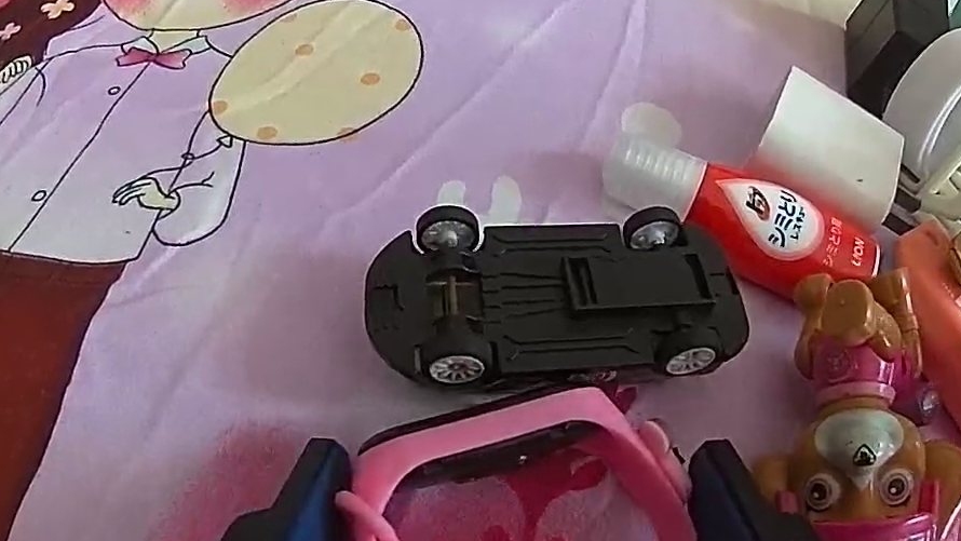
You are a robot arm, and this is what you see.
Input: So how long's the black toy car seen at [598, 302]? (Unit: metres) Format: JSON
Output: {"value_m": 0.074}
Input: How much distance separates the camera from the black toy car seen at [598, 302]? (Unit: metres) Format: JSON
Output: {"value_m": 0.123}
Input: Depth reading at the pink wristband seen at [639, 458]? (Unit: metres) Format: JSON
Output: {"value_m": 0.117}
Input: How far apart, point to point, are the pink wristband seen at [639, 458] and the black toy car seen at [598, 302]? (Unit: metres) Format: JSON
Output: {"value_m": 0.030}
